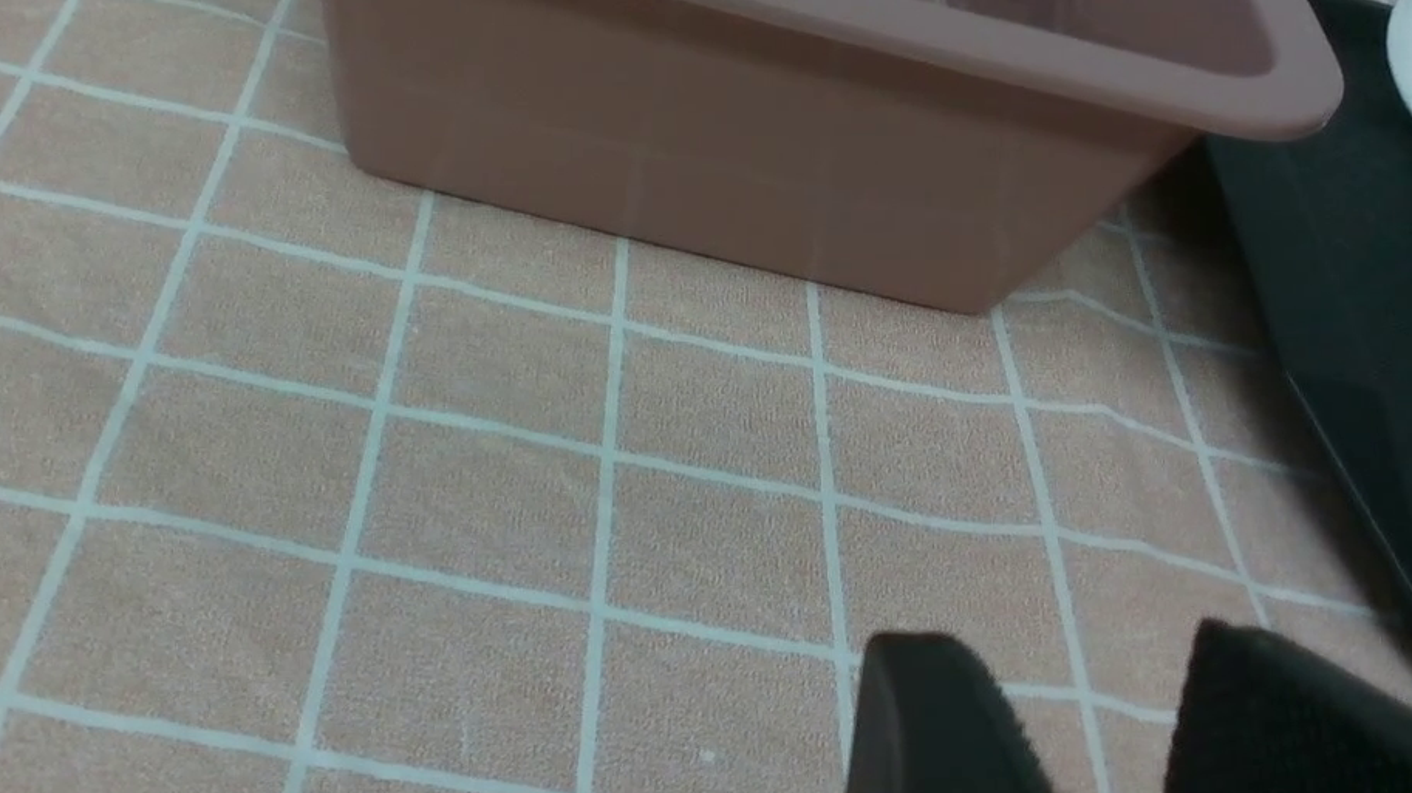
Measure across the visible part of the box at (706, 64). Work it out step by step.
Physical size: about 22.7 cm
Edge pixels: (334, 64), (1335, 64)
Size in pixels = 1335 - 334 = 1001 px
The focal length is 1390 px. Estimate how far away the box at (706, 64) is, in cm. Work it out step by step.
Depth = focal length * physical size / size in pixels = 1390 * 22.7 / 1001 = 31.5 cm
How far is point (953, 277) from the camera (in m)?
0.376
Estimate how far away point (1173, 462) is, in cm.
38.5
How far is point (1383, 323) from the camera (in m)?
0.433
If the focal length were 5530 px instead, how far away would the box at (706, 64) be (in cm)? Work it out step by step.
Depth = focal length * physical size / size in pixels = 5530 * 22.7 / 1001 = 125.4 cm
